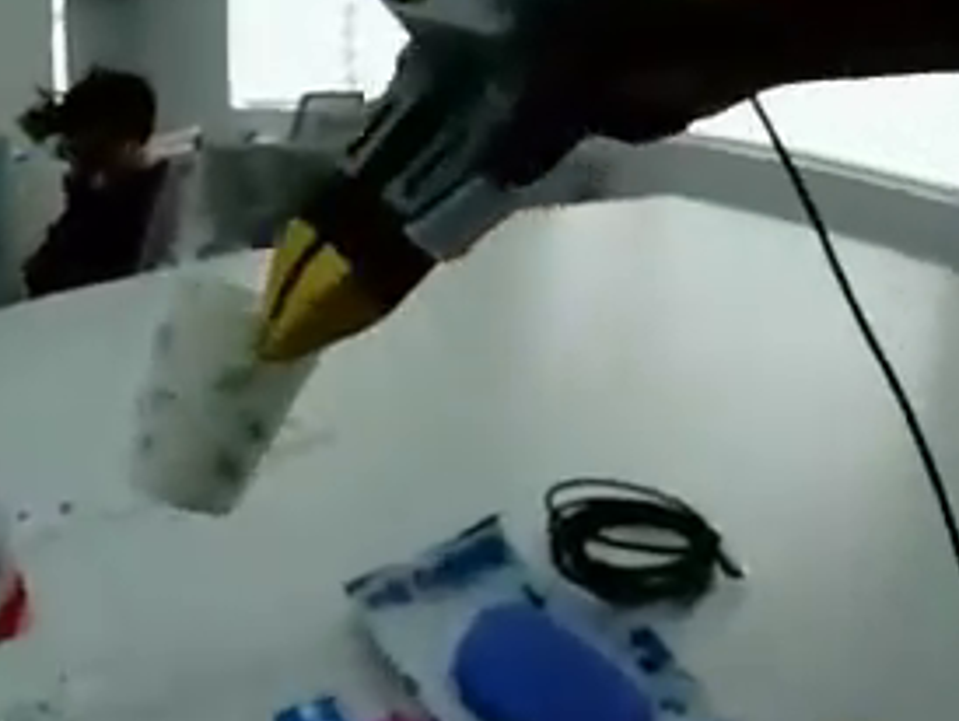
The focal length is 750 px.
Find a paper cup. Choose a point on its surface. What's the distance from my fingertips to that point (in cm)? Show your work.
Where the fingertips would meet: pixel (407, 693), depth ≈ 12.4 cm
Paper cup: pixel (211, 411), depth ≈ 26.8 cm
Forward = object depth - fingertip depth = 26.8 - 12.4 = 14.4 cm
Right of the fingertips ≈ -7.5 cm
Down from the fingertips ≈ -4.8 cm
Distance = √(forward² + right² + down²) = √(14.4² + (-7.5)² + (-4.8)²) = 16.9 cm
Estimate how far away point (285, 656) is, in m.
0.371
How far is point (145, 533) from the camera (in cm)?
46.7
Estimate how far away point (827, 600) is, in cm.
39.7
